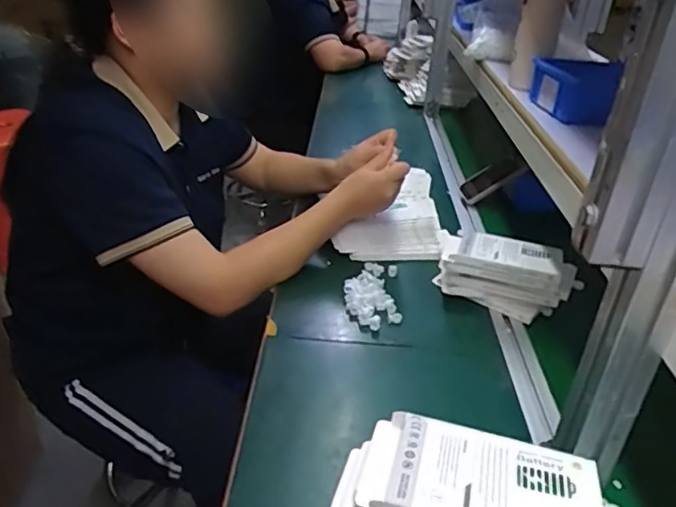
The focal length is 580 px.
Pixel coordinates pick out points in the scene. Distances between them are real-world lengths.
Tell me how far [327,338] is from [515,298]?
0.257m

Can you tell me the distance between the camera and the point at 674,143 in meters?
0.368

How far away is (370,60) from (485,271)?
143.2 centimetres

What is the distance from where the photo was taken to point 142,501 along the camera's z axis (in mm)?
1141

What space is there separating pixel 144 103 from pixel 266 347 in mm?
377

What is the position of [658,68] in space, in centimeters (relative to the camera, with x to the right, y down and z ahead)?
(19.3, -11.1, 34.8)

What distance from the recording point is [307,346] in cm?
71.0

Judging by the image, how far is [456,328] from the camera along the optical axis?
2.486 ft

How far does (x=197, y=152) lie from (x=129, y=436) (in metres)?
0.450

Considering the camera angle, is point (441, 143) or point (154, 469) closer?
point (154, 469)

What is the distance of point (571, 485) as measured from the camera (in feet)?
1.250

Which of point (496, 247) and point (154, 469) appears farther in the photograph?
point (154, 469)

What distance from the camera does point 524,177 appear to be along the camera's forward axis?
1041mm

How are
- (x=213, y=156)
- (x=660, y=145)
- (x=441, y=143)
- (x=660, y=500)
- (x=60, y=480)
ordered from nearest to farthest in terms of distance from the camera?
(x=660, y=145) → (x=660, y=500) → (x=213, y=156) → (x=60, y=480) → (x=441, y=143)

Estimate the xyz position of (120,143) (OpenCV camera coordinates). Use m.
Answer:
(-0.277, -0.139, 0.736)

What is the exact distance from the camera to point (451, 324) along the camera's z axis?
76.2cm

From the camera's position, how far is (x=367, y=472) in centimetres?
40.4

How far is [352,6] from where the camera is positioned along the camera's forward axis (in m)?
2.457

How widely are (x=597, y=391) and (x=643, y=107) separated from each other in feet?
0.755

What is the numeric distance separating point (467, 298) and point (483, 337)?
0.074 meters

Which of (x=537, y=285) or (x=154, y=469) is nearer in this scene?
(x=537, y=285)

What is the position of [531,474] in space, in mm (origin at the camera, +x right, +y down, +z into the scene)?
(129, 148, 387)

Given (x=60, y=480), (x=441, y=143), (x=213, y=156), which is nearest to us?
(x=213, y=156)
